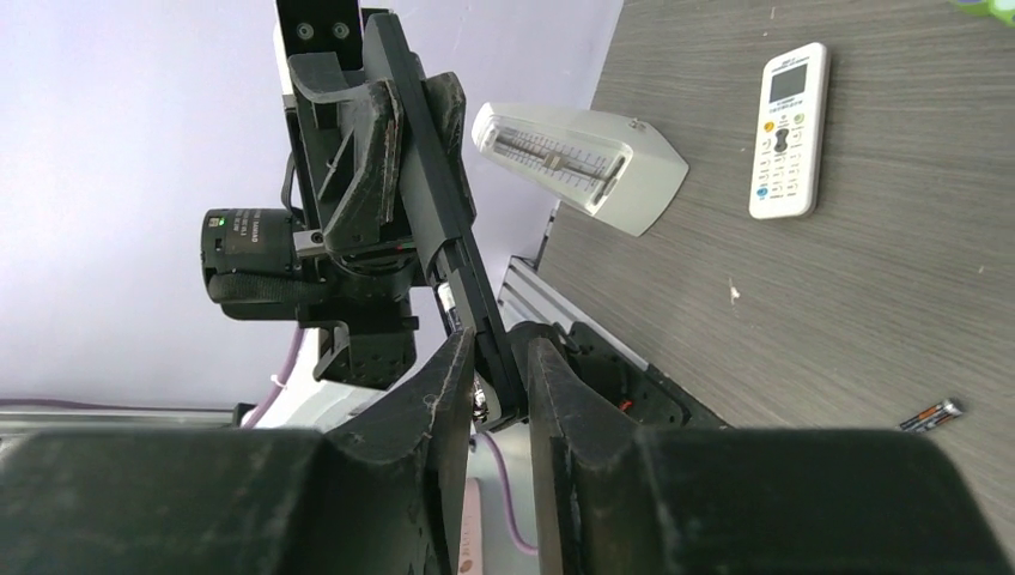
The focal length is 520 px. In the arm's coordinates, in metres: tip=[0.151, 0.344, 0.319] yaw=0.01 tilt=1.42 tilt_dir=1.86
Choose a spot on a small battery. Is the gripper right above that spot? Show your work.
Small battery: at (935, 416)
Going straight down, the gripper lands at: (993, 415)
Offset right in the image ≈ -0.024 m
Offset up in the image ≈ 0.001 m
Image right, in the arm's axes = (cos(yaw), sin(yaw)) = (cos(0.01), sin(0.01)) = (1.000, 0.010)
Image up, in the arm's axes = (-sin(yaw), cos(yaw)) = (-0.010, 1.000)
Move = offset right × image right + offset up × image up = -0.024 × (1.000, 0.010) + 0.001 × (-0.010, 1.000) = (-0.024, 0.001) m
New position = tip + move = (0.151, 0.344) + (-0.024, 0.001) = (0.127, 0.345) m
Distance to move = √((-0.024)² + 0.001²) = 0.024 m
Lined up (within 0.02 m)? 0.024 ≥ 0.02, so no
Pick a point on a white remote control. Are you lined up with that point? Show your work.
White remote control: at (794, 80)
Going straight down, the gripper lands at: (993, 415)
Offset right in the image ≈ -0.040 m
Offset up in the image ≈ 0.253 m
Image right, in the arm's axes = (cos(yaw), sin(yaw)) = (cos(0.01), sin(0.01)) = (1.000, 0.010)
Image up, in the arm's axes = (-sin(yaw), cos(yaw)) = (-0.010, 1.000)
Move = offset right × image right + offset up × image up = -0.040 × (1.000, 0.010) + 0.253 × (-0.010, 1.000) = (-0.043, 0.253) m
New position = tip + move = (0.151, 0.344) + (-0.043, 0.253) = (0.108, 0.597) m
Distance to move = √((-0.043)² + 0.253²) = 0.257 m
Lined up (within 0.02 m)? 0.257 ≥ 0.02, so no
